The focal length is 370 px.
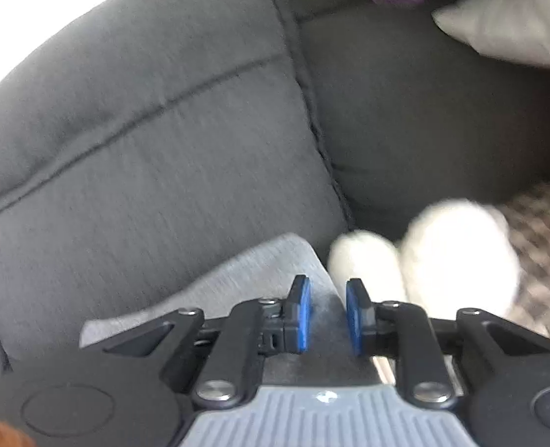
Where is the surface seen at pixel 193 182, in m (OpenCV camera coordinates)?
(-0.076, -0.037, 0.332)

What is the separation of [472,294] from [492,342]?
0.594ft

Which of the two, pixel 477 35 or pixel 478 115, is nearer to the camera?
pixel 477 35

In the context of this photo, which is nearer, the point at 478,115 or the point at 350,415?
the point at 350,415

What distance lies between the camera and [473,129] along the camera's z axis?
32.1 cm

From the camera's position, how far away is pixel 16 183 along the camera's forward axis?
36.6cm

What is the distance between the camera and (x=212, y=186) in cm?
33.2

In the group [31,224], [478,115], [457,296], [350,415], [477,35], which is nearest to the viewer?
[350,415]

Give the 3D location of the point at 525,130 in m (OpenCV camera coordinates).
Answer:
(0.261, -0.096, 0.312)

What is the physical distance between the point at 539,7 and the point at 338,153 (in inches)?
9.46

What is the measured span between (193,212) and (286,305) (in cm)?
24.2

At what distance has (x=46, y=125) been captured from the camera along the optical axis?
0.347 meters

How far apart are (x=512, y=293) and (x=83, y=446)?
28.4 centimetres

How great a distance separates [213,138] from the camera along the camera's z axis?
32.9cm

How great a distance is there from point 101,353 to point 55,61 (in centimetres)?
41.2

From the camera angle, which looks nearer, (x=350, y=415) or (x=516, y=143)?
(x=350, y=415)

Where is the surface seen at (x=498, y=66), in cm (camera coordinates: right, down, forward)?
(22.6, -16.0, 29.8)

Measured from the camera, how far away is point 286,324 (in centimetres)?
9.9

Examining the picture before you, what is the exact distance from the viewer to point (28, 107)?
0.350 m

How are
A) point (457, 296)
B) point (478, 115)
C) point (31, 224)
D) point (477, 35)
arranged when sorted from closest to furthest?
point (457, 296), point (477, 35), point (478, 115), point (31, 224)

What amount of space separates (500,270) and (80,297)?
393 mm

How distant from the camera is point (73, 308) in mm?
352

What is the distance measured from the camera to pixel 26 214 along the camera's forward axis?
14.23 inches
